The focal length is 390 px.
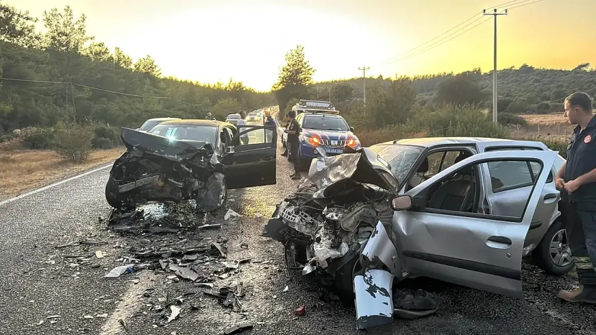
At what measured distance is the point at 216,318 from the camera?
3.46m

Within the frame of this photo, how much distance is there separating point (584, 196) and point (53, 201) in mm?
8961

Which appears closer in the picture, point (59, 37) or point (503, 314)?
point (503, 314)

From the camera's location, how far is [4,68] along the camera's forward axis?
29.8 meters

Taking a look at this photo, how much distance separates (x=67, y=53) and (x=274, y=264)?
4382 cm

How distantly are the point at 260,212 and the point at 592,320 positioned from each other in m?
5.14

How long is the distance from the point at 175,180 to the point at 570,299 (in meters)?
5.62

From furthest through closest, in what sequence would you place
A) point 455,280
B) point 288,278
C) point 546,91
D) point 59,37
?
point 546,91 → point 59,37 → point 288,278 → point 455,280

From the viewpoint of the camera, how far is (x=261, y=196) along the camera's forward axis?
887 cm

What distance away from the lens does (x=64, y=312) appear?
353 cm

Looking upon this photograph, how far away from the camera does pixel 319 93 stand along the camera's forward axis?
231 ft

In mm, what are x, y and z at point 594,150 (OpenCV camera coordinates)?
(2657, -154, 3531)

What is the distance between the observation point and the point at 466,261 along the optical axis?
3180 millimetres

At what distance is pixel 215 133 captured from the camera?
848 centimetres

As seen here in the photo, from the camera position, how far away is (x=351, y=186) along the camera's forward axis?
13.2 feet

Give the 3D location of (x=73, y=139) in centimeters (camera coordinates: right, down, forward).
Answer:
(-912, -114, 1602)

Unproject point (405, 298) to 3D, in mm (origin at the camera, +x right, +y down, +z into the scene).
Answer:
(951, 1161, 3494)

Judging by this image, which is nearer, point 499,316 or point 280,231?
point 499,316

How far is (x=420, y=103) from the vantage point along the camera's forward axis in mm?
60375

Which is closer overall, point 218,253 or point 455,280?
point 455,280

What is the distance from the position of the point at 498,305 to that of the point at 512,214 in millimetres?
937

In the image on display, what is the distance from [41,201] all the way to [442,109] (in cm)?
2101

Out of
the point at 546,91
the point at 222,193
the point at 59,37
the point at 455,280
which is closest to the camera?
the point at 455,280
